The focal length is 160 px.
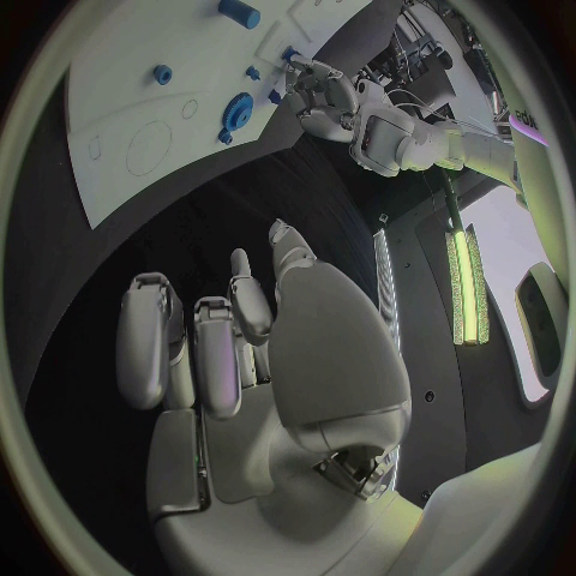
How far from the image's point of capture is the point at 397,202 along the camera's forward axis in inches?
79.92

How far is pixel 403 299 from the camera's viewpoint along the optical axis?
59.48 inches

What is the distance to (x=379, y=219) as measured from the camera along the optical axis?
2244 millimetres

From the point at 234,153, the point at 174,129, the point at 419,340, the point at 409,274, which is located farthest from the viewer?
the point at 409,274

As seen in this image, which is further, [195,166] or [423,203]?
[423,203]

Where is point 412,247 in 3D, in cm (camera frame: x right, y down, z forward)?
(168.4, -41.5, 170.5)

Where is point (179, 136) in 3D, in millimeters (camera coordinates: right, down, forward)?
(-137, -160, 152)

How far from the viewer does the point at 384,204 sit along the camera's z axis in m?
2.117

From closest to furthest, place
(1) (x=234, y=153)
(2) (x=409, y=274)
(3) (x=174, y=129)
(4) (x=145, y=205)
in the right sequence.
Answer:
(3) (x=174, y=129), (4) (x=145, y=205), (1) (x=234, y=153), (2) (x=409, y=274)

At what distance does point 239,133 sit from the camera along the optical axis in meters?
0.277

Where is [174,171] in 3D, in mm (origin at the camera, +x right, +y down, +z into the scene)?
(-178, -153, 204)

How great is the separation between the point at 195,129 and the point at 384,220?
2802 mm

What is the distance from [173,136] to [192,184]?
15.5cm

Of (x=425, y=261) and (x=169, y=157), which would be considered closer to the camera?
(x=169, y=157)

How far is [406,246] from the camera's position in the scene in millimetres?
1797

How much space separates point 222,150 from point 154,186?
0.543 feet

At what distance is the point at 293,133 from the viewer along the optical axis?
1.817 feet

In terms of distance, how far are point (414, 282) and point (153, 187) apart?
2127 mm

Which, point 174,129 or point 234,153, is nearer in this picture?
point 174,129

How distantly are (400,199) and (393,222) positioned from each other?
0.321m

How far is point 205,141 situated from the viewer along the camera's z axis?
0.208 m

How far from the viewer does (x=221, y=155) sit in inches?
11.68

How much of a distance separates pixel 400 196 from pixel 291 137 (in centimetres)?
234.9
